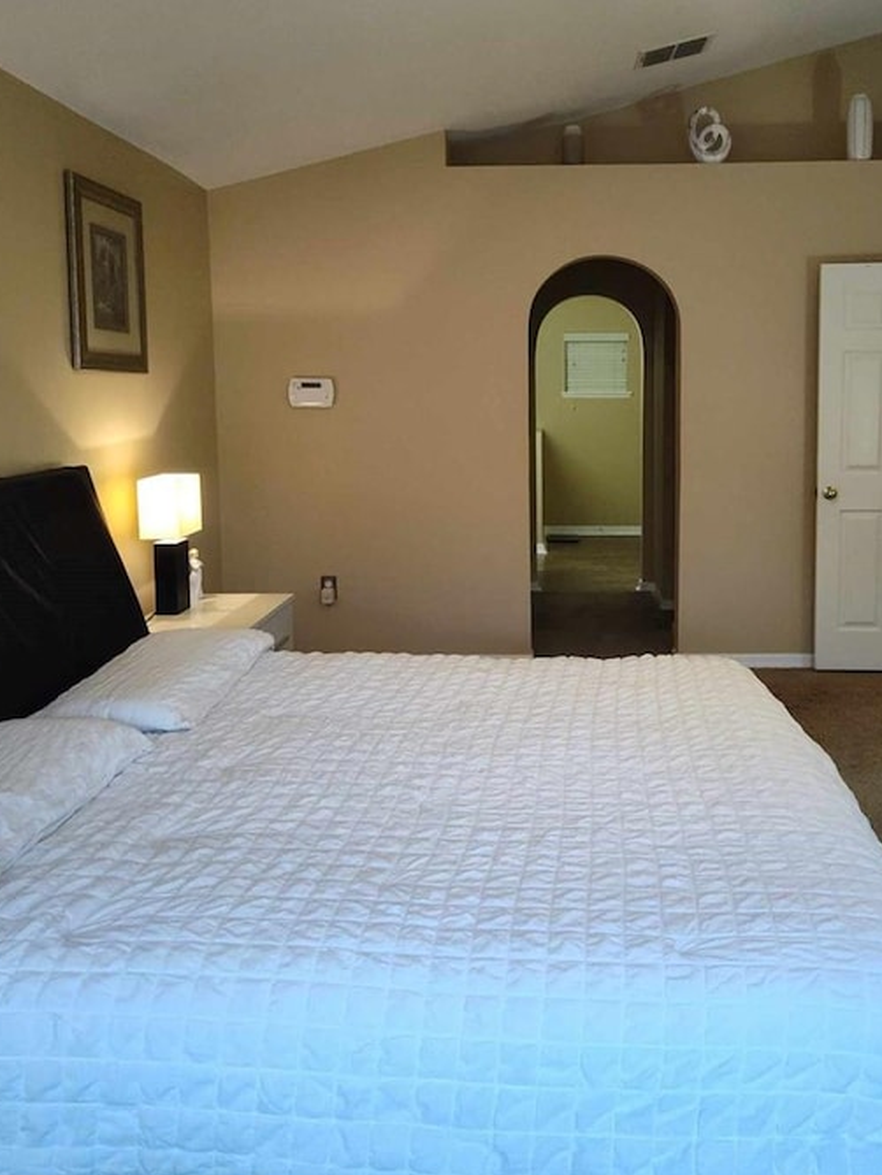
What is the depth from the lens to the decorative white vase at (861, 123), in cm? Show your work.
Edges: (861, 92), (858, 161)
Physical span across the line of sight ≈ 33.7 cm
Span in pixels = √((861 - 858)² + (161 - 92)²) = 69 px
Focal length ≈ 880 px
Distance = focal length × physical span / span in pixels = 880 × 33.7 / 69 = 429.8 cm
